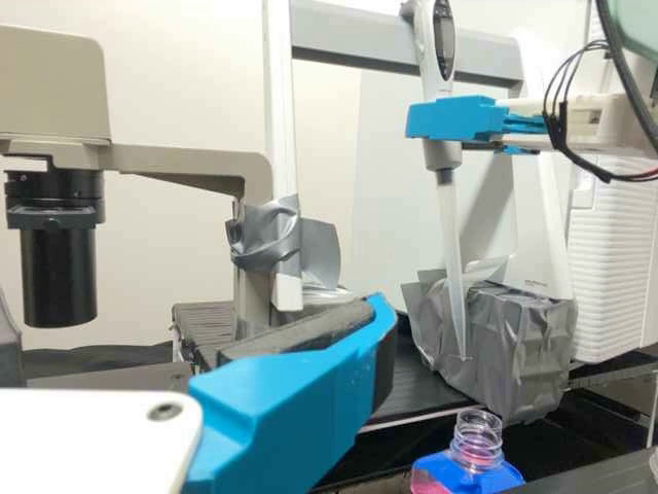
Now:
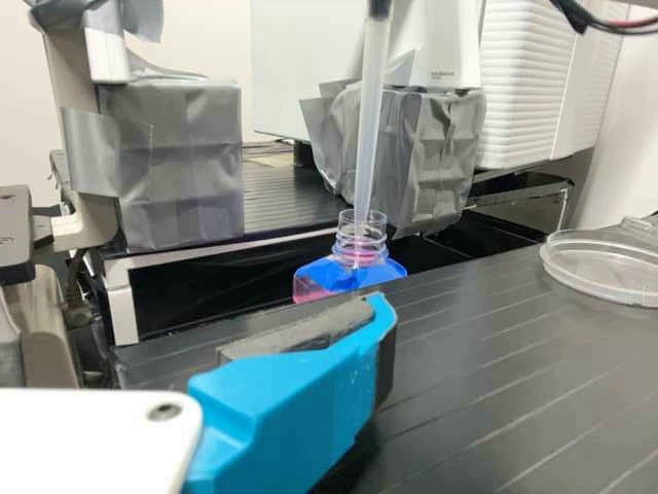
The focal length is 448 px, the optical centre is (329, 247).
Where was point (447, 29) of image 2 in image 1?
[539, 249]
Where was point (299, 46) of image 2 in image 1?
[396, 234]
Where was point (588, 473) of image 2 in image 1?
out of view
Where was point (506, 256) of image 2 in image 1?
[615, 464]
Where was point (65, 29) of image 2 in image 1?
[260, 270]
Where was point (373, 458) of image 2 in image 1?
out of view
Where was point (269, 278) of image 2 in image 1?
[381, 459]
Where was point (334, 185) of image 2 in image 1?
[432, 361]
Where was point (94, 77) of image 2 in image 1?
[279, 308]
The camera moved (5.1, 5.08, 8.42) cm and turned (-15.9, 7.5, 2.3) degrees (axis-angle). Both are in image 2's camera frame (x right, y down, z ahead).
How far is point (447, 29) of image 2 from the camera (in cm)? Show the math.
Match in image 1: (539, 249)
Lens distortion: small
Corrected for the turn = (539, 249) rotated by (15.9, -7.5, -2.3) degrees = (475, 117)
Parallax in y = 117 − 29 = 88 px
Pixels from centre = 117 − 247 = -130 px
Depth = (focal length × move down − pixels from centre × move ahead) / parallax = (448 × 5.08 − (-130) × 8.42) / 88 = (2275.84 − (-1094.6)) / 88 = 3370.44 / 88 = 38.3 cm
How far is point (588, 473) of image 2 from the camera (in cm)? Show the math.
Match in image 1: out of view, so can't triangulate
Depth by eye ≈ 15.1 cm
